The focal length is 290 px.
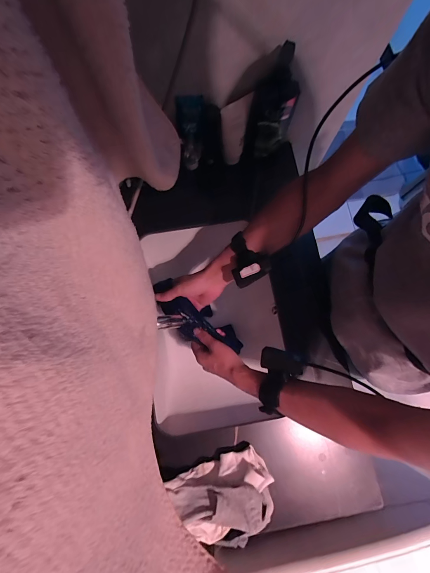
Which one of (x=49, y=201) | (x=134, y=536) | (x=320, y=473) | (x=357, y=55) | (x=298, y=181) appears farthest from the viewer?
(x=320, y=473)

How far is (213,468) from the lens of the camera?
1.720 ft

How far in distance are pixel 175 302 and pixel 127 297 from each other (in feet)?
1.00

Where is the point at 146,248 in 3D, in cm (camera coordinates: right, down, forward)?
(-16.3, -9.0, 68.1)

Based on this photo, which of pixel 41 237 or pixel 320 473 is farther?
pixel 320 473

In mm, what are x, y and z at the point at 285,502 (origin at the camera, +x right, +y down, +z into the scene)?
(132, 404, 537)

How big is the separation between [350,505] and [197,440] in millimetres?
310

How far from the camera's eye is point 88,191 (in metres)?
0.17

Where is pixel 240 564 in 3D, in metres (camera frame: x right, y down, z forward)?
(0.043, 0.463, 0.478)

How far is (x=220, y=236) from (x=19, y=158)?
1.941 feet

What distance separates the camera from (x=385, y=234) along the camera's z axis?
0.42m

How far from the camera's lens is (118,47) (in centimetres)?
18.3

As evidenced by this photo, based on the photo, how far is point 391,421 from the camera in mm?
324

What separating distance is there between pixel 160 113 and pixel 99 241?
0.684ft

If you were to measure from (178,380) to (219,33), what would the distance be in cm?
65.8

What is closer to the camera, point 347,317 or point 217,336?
point 347,317

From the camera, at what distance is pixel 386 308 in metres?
0.37

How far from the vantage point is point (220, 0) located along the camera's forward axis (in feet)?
1.27

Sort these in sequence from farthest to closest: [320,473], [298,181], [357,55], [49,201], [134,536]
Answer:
1. [320,473]
2. [357,55]
3. [298,181]
4. [134,536]
5. [49,201]

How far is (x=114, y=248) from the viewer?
0.695ft

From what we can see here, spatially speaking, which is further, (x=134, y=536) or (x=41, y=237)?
(x=134, y=536)

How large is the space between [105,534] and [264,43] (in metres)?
0.64

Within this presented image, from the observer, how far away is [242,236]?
19.74 inches
